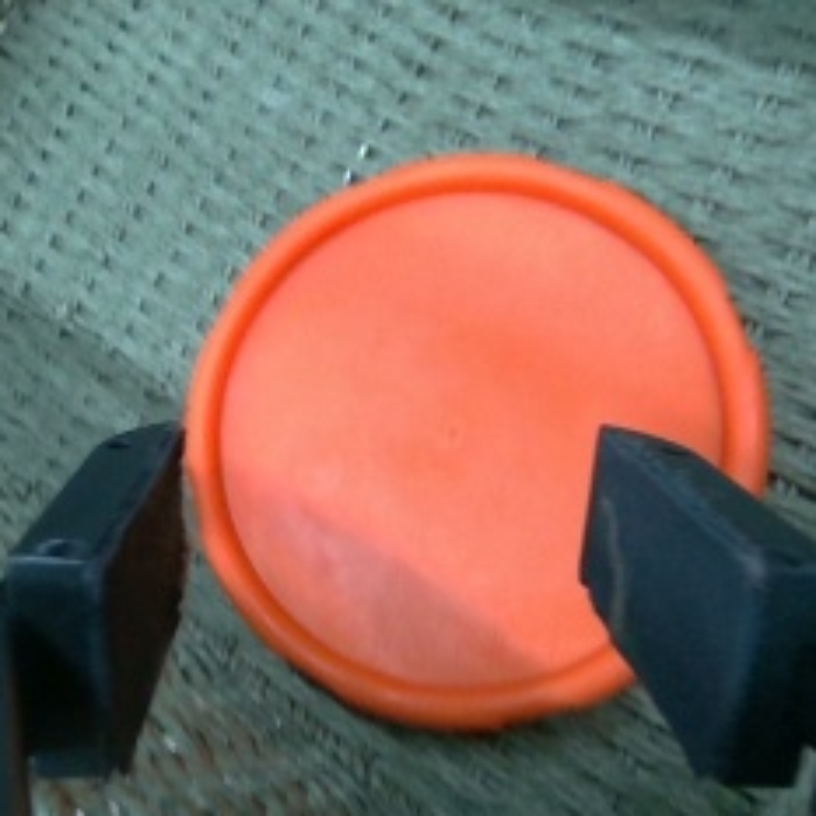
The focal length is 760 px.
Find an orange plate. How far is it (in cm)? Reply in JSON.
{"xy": [485, 309], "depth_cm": 20.7}
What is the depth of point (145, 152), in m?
0.287
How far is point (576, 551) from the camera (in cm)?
18.8
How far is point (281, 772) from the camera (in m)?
0.182
